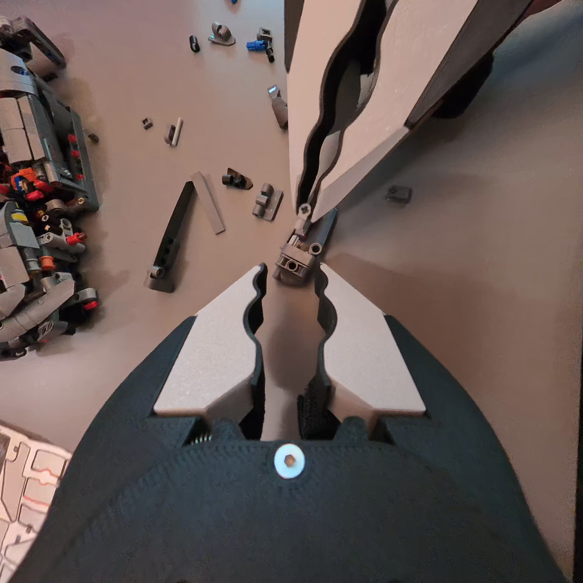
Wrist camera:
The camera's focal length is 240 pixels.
closer to viewer pixel x=516, y=281 vs pixel x=315, y=61: Pixel x=315, y=61.
closest between pixel x=465, y=250 and pixel x=468, y=410: Pixel x=468, y=410.
camera-to-pixel x=553, y=175 distance: 5.9 inches.
viewer distance to pixel x=66, y=89: 9.0 inches.
pixel x=150, y=135 depth (from camera): 8.1 inches.
spatial distance pixel x=315, y=61 to pixel x=516, y=281: 6.3 inches.
